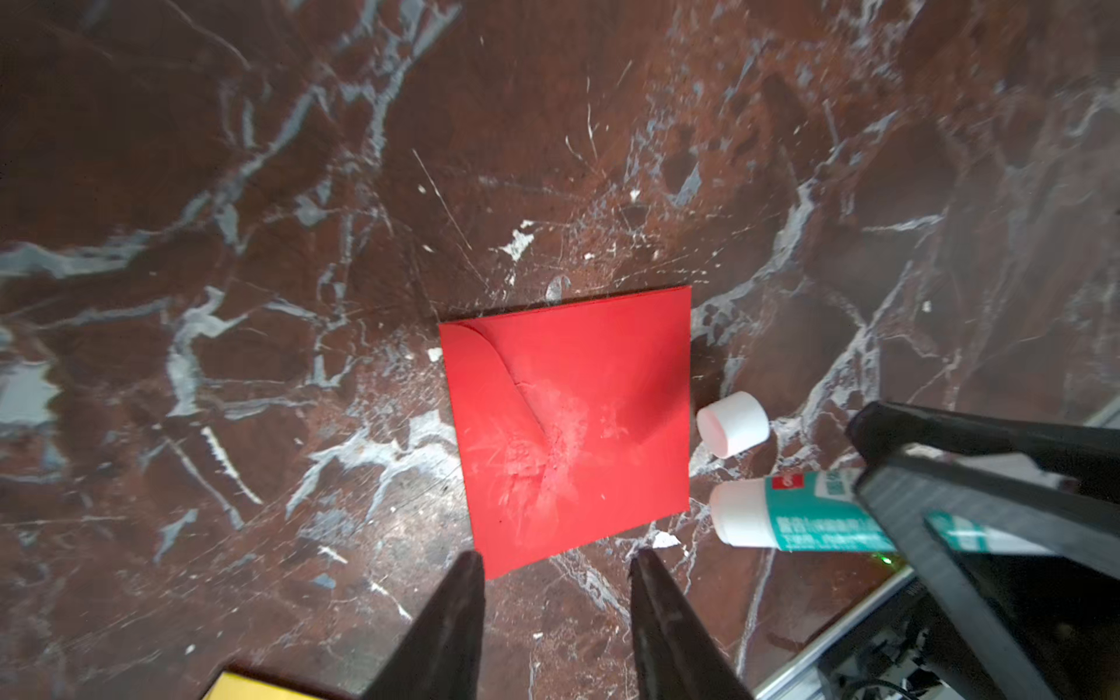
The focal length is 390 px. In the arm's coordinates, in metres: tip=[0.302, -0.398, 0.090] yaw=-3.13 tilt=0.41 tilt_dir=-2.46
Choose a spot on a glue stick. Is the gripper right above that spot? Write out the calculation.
Glue stick: at (781, 514)
Going straight down, the gripper lands at: (501, 440)
Error right in the picture ≈ 0.081 m
Error up in the picture ≈ -0.008 m
Picture right, in the arm's axes = (cos(yaw), sin(yaw)) = (cos(-3.13), sin(-3.13)) = (-1.000, -0.012)
Picture up, in the arm's axes = (-sin(yaw), cos(yaw)) = (0.012, -1.000)
Move = error right × picture right + error up × picture up = 0.081 × (-1.000, -0.012) + (-0.008) × (0.012, -1.000) = (-0.081, 0.007) m
Target = tip + move = (0.302, -0.398) + (-0.081, 0.007) = (0.221, -0.391) m
Distance to move = √((-0.081)² + 0.007²) = 0.081 m
Lined up (within 0.02 m)? 0.081 ≥ 0.02, so no
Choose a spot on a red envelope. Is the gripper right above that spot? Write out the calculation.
Red envelope: at (577, 424)
Going straight down, the gripper lands at: (501, 440)
Error right in the picture ≈ 0.034 m
Error up in the picture ≈ 0.002 m
Picture right, in the arm's axes = (cos(yaw), sin(yaw)) = (cos(-3.13), sin(-3.13)) = (-1.000, -0.012)
Picture up, in the arm's axes = (-sin(yaw), cos(yaw)) = (0.012, -1.000)
Move = error right × picture right + error up × picture up = 0.034 × (-1.000, -0.012) + 0.002 × (0.012, -1.000) = (-0.034, -0.002) m
Target = tip + move = (0.302, -0.398) + (-0.034, -0.002) = (0.268, -0.400) m
Distance to move = √((-0.034)² + (-0.002)²) = 0.034 m
Lined up (within 0.02 m)? 0.034 ≥ 0.02, so no
